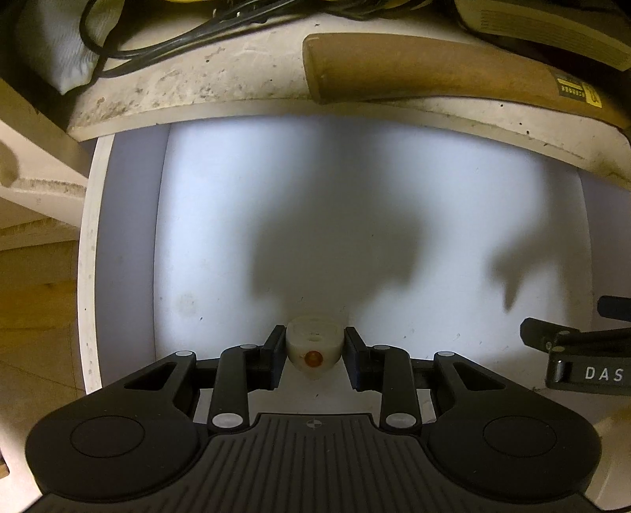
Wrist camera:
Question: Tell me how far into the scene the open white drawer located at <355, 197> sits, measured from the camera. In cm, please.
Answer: 18.9 cm

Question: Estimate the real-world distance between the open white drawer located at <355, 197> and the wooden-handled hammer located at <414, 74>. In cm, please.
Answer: 10.4 cm

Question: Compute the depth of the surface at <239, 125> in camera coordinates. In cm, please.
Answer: 18.7 cm

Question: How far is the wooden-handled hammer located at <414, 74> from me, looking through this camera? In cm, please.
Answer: 8.9 cm

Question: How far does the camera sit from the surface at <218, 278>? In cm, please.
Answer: 17.9 cm

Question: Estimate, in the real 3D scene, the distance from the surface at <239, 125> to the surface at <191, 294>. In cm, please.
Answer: 12.1 cm

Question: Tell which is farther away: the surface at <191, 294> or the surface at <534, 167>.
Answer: The surface at <534, 167>

